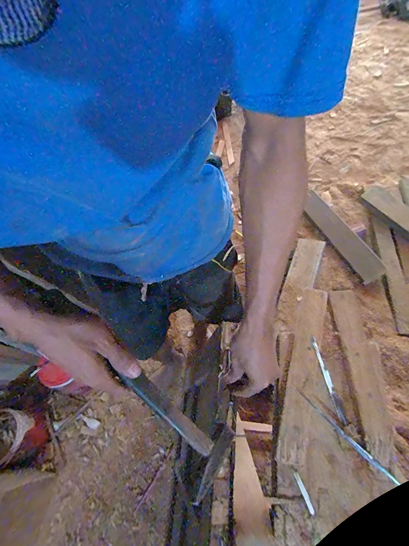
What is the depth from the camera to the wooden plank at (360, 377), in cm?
38.5
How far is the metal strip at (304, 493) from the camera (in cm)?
34.5
